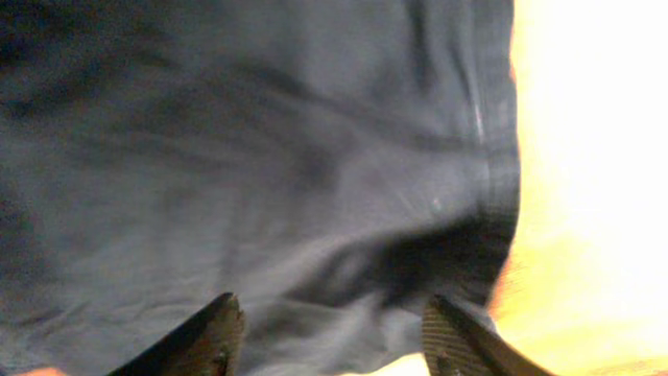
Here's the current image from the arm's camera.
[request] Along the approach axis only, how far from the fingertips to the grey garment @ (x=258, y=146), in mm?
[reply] ~80 millimeters
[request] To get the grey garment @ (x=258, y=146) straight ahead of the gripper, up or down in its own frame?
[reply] up
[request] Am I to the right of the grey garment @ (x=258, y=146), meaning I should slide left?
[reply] yes
